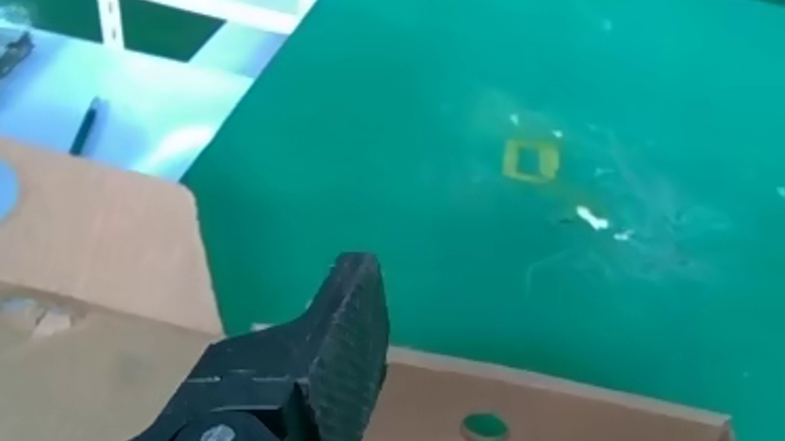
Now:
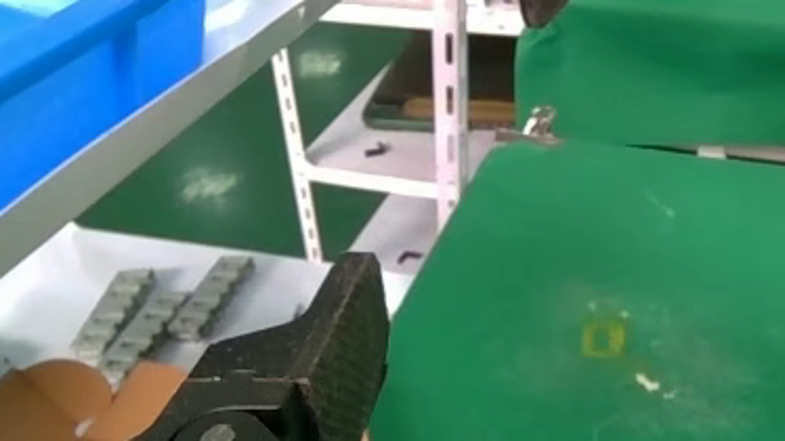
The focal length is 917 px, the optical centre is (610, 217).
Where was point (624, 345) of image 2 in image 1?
[559, 170]
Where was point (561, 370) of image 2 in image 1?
[477, 192]
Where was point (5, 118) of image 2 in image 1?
out of view
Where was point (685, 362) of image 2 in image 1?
[638, 198]
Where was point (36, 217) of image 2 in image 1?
out of view
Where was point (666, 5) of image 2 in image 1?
out of view
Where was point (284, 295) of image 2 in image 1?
[78, 82]
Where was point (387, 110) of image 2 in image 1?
out of view
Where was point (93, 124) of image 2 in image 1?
out of view
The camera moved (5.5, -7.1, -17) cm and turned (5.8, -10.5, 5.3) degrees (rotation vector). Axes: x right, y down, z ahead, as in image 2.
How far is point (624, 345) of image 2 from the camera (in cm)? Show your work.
In image 1: (559, 170)
Lens distortion: small
Corrected for the turn = (559, 170) rotated by (-5.8, 10.5, -5.3) degrees = (728, 260)
Disparity in x = 728 - 624 = 104 px
Pixels from centre = 728 - 610 = 118 px
Depth = (focal length · move right - pixels from centre · move ahead) / disparity = (917 · 5.5 - 118 · (-17)) / 104 = (5043.5 - (-2006)) / 104 = 7049.5 / 104 = 67.8 cm
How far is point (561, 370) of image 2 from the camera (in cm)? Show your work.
In image 1: (477, 192)
Lens distortion: small
Corrected for the turn = (477, 192) rotated by (-5.8, 10.5, -5.3) degrees = (648, 289)
Disparity in x = 648 - 561 = 87 px
Pixels from centre = 648 - 610 = 38 px
Depth = (focal length · move right - pixels from centre · move ahead) / disparity = (917 · 5.5 - 38 · (-17)) / 87 = (5043.5 - (-646)) / 87 = 5689.5 / 87 = 65.4 cm
